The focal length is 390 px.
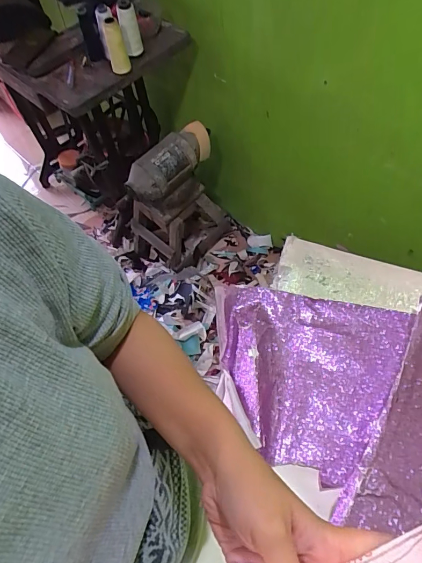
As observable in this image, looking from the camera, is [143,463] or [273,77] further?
[273,77]

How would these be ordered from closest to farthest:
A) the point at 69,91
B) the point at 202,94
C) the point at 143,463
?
the point at 143,463 → the point at 69,91 → the point at 202,94

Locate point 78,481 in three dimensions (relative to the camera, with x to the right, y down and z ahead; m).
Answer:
(-0.082, 0.123, 0.241)

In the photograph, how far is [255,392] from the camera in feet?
1.726

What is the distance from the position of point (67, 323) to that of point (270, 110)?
1.116m

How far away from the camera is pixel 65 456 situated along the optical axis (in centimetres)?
23.4

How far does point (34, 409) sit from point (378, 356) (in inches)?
18.69

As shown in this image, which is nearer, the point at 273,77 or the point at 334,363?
the point at 334,363

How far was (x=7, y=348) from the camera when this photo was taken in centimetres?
21.7

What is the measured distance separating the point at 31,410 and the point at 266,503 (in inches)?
5.76

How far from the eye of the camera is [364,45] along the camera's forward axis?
0.795 metres

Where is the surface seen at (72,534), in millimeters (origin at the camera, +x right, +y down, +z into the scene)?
(-85, 154, 238)

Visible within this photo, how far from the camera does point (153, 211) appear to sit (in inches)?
51.01

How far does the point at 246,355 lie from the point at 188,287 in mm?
922

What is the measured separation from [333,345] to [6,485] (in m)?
0.461

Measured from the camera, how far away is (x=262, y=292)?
59.7 centimetres

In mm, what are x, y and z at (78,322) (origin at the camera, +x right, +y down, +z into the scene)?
(-97, 30, 285)

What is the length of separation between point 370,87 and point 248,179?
62.9cm

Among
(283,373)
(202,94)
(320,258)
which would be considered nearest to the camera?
(283,373)

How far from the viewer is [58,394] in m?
0.238

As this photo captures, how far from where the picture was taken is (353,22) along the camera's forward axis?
716 millimetres

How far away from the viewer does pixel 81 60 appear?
1.004 metres
